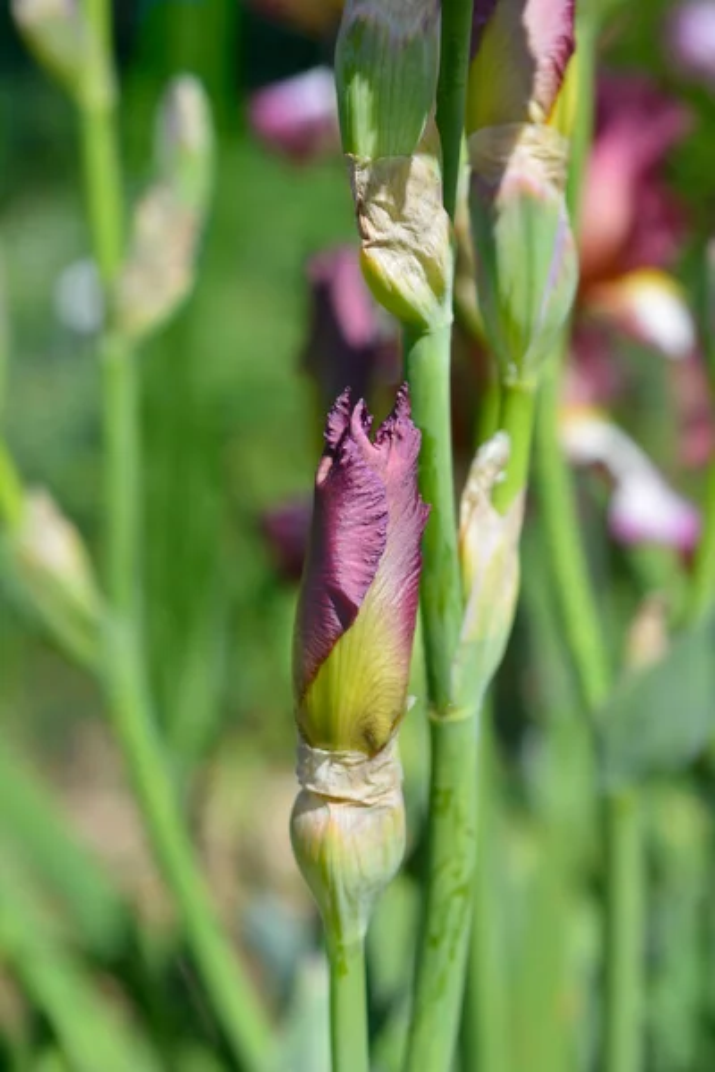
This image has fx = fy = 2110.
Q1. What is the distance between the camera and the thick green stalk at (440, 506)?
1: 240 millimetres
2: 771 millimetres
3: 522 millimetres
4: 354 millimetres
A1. 4

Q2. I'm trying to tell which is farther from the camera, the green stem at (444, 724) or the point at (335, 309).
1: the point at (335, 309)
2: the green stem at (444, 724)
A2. 1

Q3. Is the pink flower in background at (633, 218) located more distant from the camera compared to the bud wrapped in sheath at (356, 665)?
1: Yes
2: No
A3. 1

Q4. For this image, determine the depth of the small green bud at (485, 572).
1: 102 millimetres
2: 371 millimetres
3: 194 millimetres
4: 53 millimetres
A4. 2

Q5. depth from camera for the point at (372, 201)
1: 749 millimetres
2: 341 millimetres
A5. 2

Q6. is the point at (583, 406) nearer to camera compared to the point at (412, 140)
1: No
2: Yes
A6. 1

